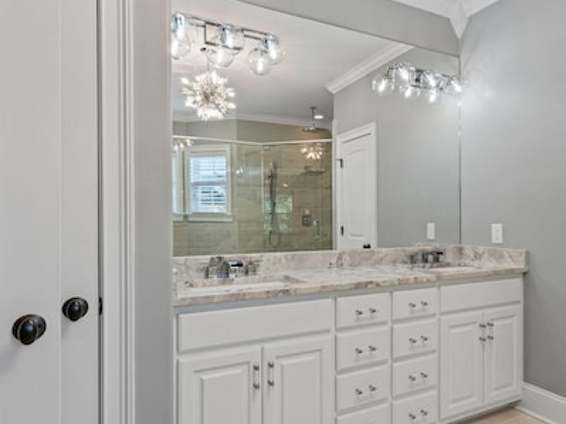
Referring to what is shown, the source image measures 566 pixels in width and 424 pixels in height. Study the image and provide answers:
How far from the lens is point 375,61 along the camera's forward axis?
2.79 m

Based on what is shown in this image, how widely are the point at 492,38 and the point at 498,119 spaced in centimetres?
54

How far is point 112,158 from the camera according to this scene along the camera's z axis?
5.23ft

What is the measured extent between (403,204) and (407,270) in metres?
0.49

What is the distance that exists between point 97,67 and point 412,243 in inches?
82.2

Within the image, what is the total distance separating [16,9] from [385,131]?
207cm

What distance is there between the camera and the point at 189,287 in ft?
7.30

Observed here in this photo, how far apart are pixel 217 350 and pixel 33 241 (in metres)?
0.80

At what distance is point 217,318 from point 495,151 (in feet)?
6.67

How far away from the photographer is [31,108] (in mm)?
1288

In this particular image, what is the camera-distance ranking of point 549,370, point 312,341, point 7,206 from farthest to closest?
point 549,370 > point 312,341 > point 7,206

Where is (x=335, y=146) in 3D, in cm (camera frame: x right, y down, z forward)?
(33, -40, 271)

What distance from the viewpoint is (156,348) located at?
166 cm

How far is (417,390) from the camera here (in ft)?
7.17

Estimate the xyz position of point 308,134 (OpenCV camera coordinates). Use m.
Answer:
(0.16, -0.47, 2.66)

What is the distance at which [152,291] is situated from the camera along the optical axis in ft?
5.43

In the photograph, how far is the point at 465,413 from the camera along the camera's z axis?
2.31 m

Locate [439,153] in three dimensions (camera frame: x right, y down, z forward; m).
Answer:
(1.10, -0.41, 2.98)

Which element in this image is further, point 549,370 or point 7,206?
point 549,370

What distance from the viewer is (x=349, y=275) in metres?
2.30

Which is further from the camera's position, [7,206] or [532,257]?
[532,257]

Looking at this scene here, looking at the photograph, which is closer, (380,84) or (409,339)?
(409,339)

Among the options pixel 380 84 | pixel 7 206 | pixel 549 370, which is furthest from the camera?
pixel 380 84
